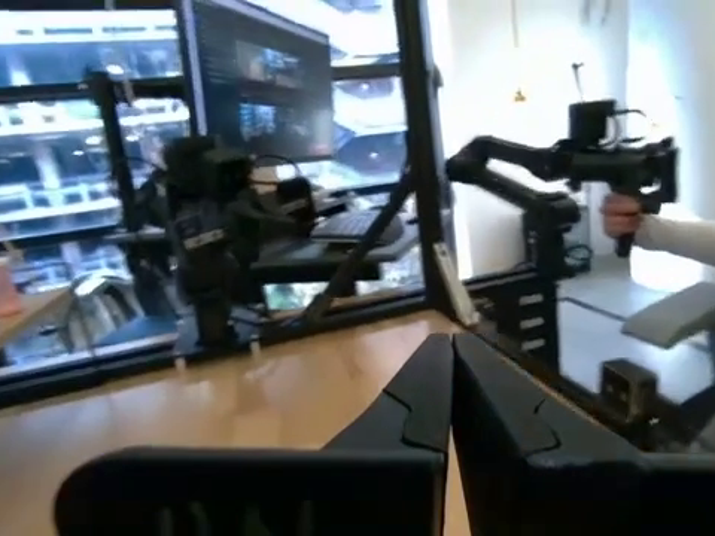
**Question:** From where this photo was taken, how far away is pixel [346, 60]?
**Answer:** 109.9 inches, roughly.

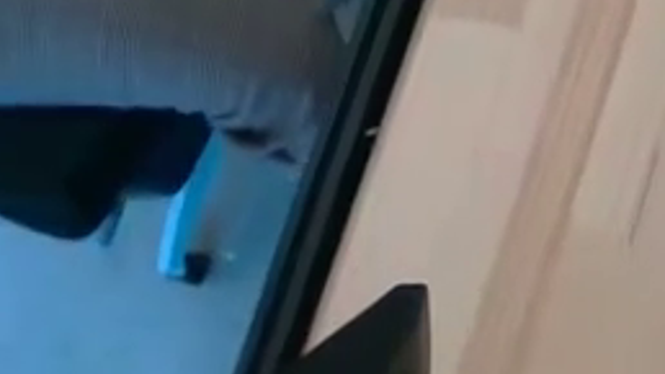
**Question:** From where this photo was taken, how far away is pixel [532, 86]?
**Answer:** 13.6 inches, roughly.

